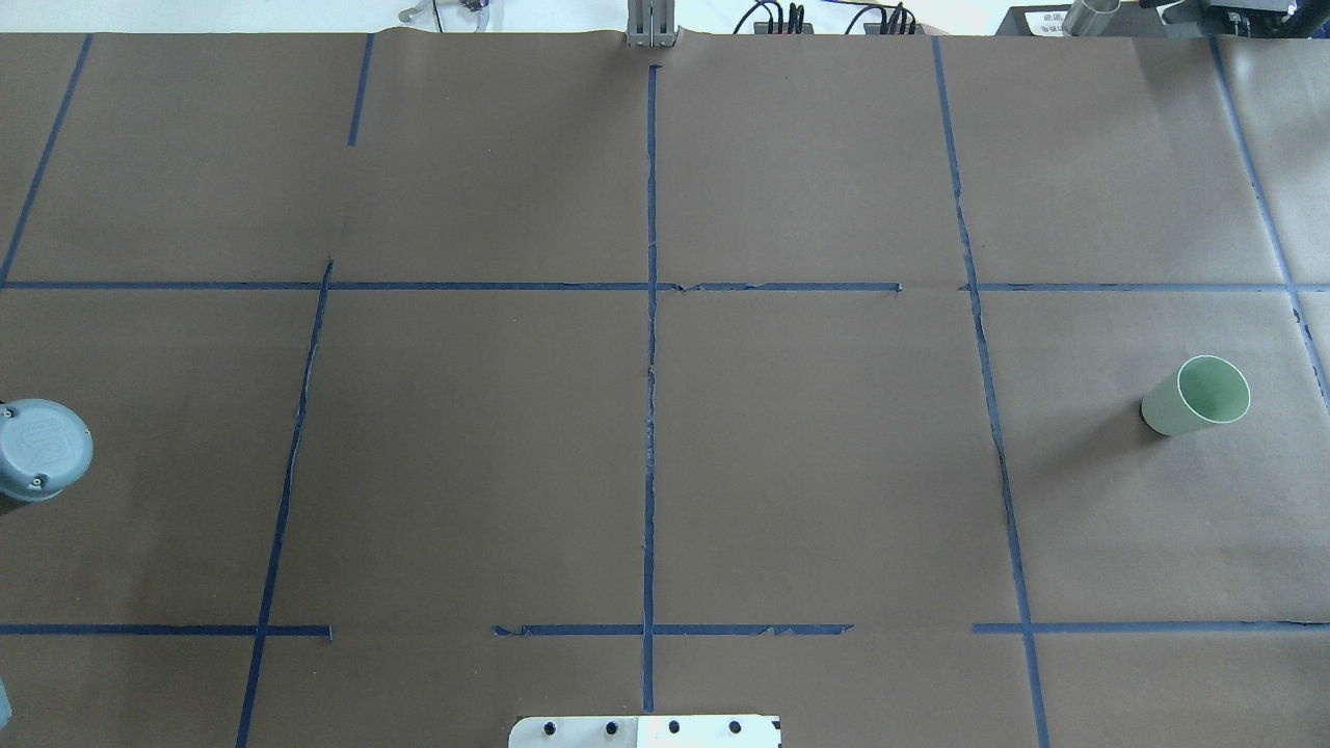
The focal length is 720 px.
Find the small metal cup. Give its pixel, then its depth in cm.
(1085, 18), 107.5 cm
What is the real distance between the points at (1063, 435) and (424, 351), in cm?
75.5
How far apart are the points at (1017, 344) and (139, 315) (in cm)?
106.6
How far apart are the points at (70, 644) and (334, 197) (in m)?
0.573
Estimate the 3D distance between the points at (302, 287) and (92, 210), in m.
0.307
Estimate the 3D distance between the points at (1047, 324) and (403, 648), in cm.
82.8
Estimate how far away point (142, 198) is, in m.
0.933
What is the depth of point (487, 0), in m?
1.187
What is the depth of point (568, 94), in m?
0.999
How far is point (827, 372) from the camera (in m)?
0.858
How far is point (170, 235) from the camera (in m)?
0.918
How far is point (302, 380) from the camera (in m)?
0.851
